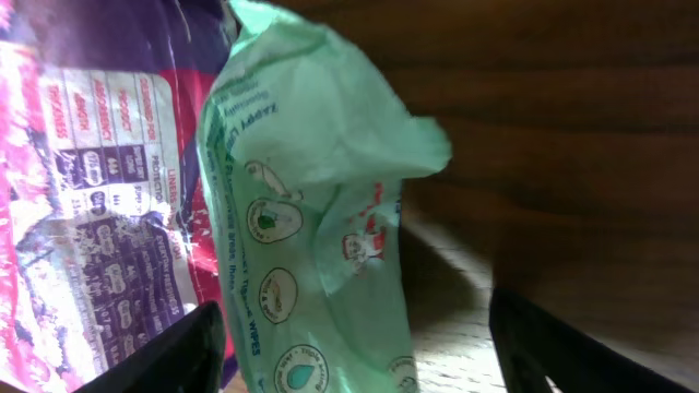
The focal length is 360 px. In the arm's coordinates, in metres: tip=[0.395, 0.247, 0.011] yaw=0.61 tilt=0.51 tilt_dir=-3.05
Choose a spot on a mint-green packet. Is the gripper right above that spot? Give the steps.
Mint-green packet: pixel (311, 138)
Where the gripper would land: (345, 325)
Gap right in the picture ≈ 0.003 m
Gap up in the picture ≈ 0.051 m
Picture right, in the arm's axes = (cos(yaw), sin(yaw)) = (cos(0.61), sin(0.61)) = (0.820, 0.573)
Picture up, in the arm's axes = (-sin(yaw), cos(yaw)) = (-0.573, 0.820)
Move = gap right × picture right + gap up × picture up = 0.003 × (0.820, 0.573) + 0.051 × (-0.573, 0.820) = (-0.027, 0.044) m
New position = tip + move = (0.395, 0.247) + (-0.027, 0.044) = (0.368, 0.291) m
Distance to move = √((-0.027)² + 0.044²) = 0.052 m
Lined up (within 0.02 m)? 0.052 ≥ 0.02, so no
